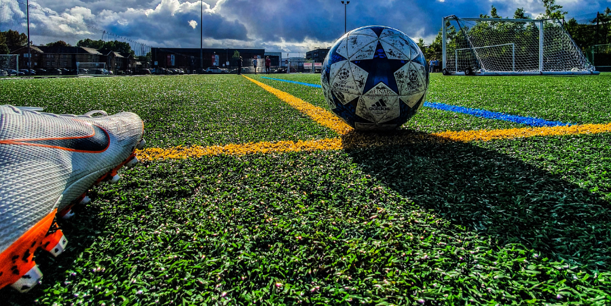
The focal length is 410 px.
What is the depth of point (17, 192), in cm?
54.7
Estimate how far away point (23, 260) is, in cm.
53.3
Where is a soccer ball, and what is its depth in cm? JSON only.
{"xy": [375, 77], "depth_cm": 82.0}
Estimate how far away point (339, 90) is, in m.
0.85
